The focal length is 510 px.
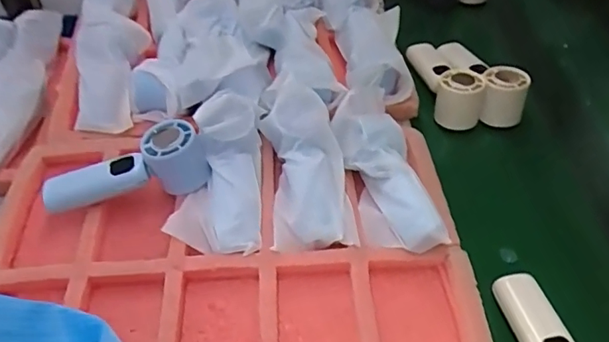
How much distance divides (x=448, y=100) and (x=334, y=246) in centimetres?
26.8

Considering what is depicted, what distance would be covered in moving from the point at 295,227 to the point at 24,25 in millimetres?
578

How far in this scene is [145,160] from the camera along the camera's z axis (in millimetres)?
482

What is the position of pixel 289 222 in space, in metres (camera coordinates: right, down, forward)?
(-0.014, 0.047, 0.466)

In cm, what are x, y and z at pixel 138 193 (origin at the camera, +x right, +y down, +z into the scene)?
(-16.2, 2.2, 49.5)

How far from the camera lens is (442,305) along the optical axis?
0.447 meters

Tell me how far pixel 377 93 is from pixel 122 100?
28.0cm

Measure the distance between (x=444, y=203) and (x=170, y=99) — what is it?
12.55 inches

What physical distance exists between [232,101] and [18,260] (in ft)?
0.821

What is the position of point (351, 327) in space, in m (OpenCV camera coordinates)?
(0.040, 0.132, 0.431)

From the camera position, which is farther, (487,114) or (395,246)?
(487,114)

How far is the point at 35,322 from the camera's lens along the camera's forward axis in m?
0.337

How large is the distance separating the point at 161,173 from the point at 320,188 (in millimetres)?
156

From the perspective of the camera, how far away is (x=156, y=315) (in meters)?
0.439

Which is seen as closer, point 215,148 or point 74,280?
point 74,280

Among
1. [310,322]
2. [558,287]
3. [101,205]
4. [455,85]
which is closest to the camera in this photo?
[310,322]

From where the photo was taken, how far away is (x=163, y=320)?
434mm

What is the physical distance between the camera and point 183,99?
1.872 feet

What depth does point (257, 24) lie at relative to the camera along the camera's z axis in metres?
0.608

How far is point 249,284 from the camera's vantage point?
1.489 ft

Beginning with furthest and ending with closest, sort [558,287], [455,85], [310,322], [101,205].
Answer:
[455,85], [558,287], [101,205], [310,322]

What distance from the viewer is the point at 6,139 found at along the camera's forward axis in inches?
27.39

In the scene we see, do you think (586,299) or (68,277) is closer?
(68,277)
